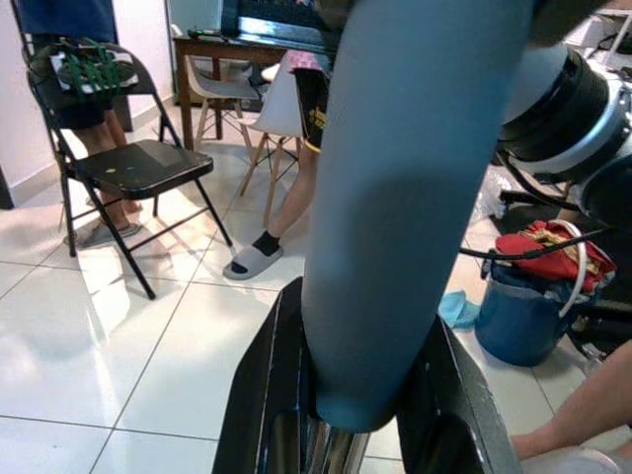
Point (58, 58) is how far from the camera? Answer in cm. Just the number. 105.5
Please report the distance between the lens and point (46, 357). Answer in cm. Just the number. 99.0
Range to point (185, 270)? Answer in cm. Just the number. 132.5
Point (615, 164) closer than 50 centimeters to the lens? yes
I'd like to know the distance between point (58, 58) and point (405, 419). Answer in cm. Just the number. 131.2
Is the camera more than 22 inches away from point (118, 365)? yes
